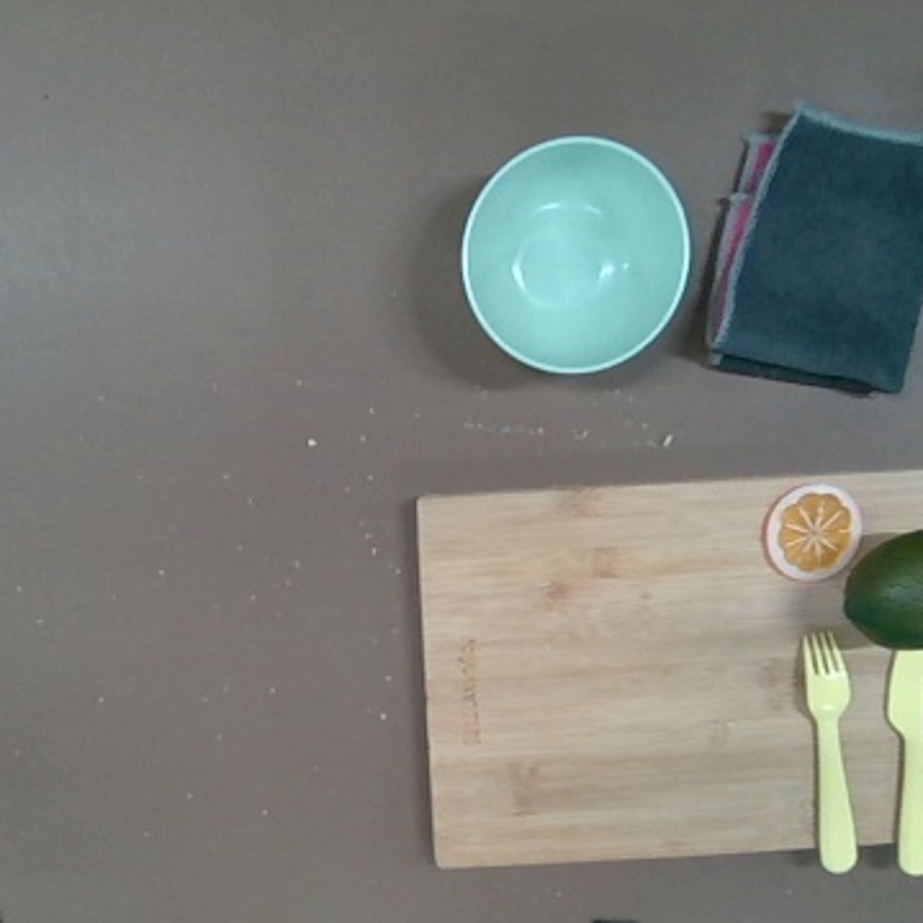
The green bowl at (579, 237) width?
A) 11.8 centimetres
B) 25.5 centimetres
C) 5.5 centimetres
A
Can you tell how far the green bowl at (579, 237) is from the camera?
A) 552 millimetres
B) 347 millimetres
A
